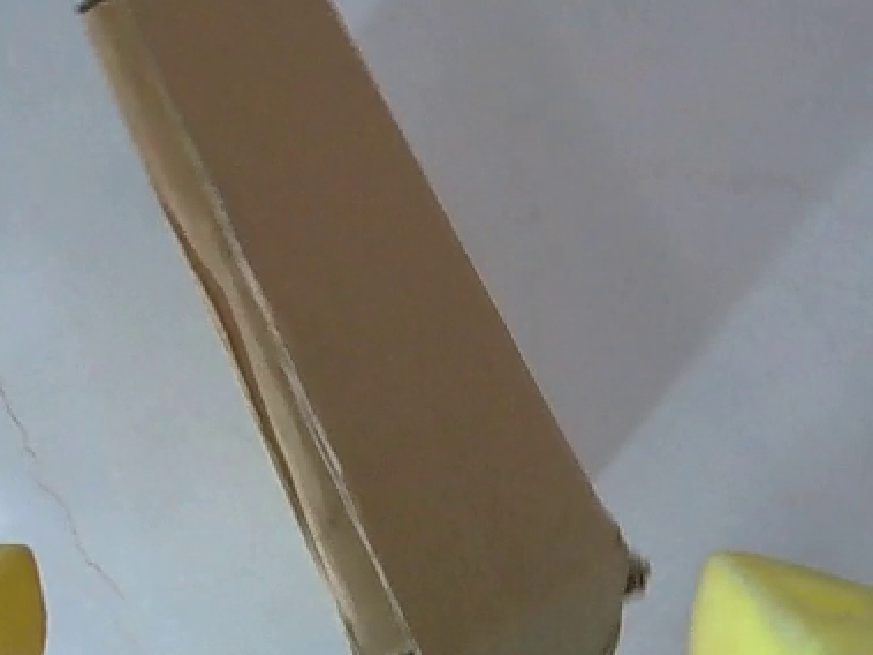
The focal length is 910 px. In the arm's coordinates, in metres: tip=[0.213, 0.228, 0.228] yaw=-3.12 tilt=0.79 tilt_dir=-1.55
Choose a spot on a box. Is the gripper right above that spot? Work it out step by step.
Box: at (351, 337)
Where the gripper would land: (369, 585)
Gap right in the picture ~ -0.002 m
Gap up in the picture ~ 0.038 m
Picture right, in the arm's axes = (cos(yaw), sin(yaw)) = (cos(-3.12), sin(-3.12)) = (-1.000, -0.022)
Picture up, in the arm's axes = (-sin(yaw), cos(yaw)) = (0.022, -1.000)
Move = gap right * picture right + gap up * picture up = -0.002 * (-1.000, -0.022) + 0.038 * (0.022, -1.000) = (0.003, -0.038) m
New position = tip + move = (0.213, 0.228) + (0.003, -0.038) = (0.216, 0.190) m
Distance to move = sqrt(0.003**2 + (-0.038)**2) = 0.038 m
Lined up (within 0.02 m)? 0.038 >= 0.02, so no
